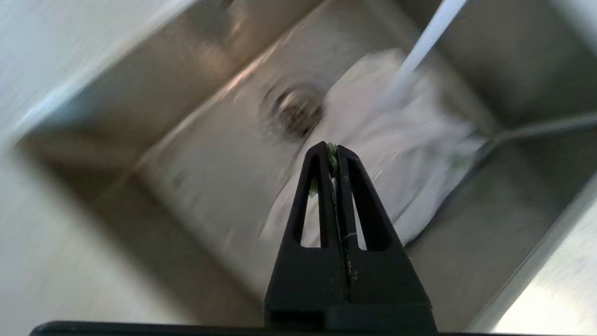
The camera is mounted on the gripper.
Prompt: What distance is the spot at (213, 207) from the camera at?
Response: 533 mm

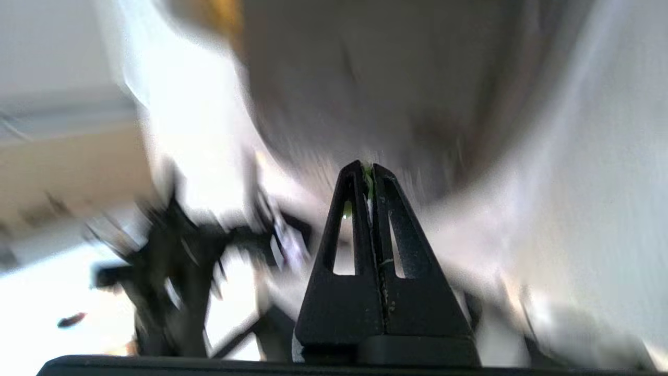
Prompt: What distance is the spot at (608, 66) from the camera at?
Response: 305 mm

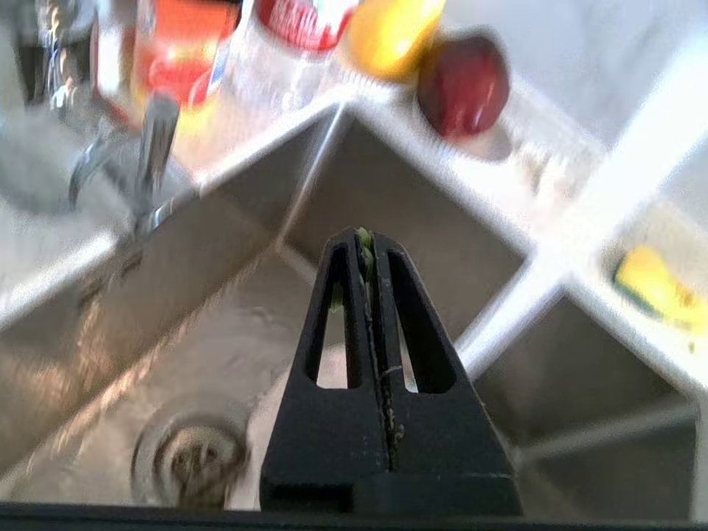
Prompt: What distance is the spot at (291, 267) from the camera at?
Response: 646 mm

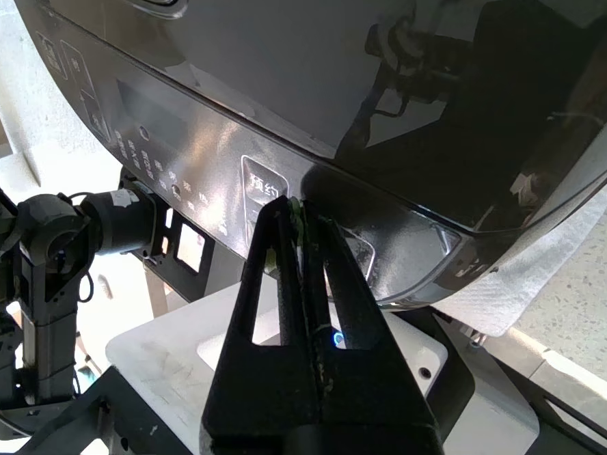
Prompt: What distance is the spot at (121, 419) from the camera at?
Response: 250 mm

